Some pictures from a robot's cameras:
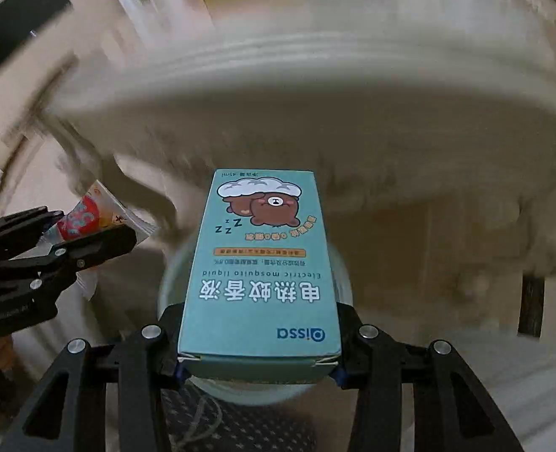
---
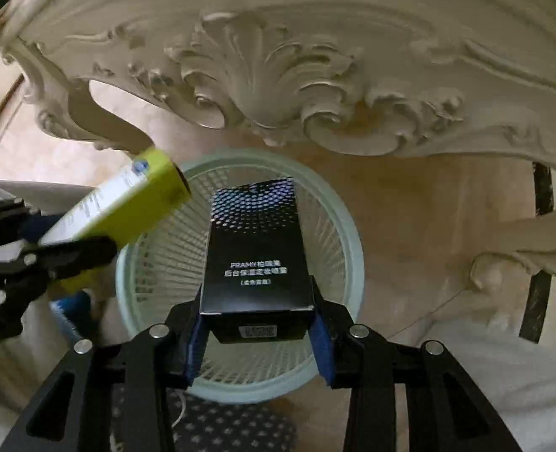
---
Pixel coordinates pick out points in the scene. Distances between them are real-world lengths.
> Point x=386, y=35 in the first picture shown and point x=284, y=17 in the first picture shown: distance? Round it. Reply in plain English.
Taking depth into account, point x=386, y=35 in the first picture shown and point x=284, y=17 in the first picture shown are 0.06 m apart.
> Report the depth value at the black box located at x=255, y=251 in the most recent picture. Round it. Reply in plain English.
From where the picture was taken, the black box located at x=255, y=251 in the most recent picture is about 0.10 m away.
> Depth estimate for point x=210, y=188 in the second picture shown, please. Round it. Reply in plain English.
The estimated depth of point x=210, y=188 in the second picture shown from the camera is 0.29 m.
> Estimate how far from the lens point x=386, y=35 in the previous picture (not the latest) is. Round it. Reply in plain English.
As far as I can tell, point x=386, y=35 in the previous picture (not the latest) is 0.09 m from the camera.
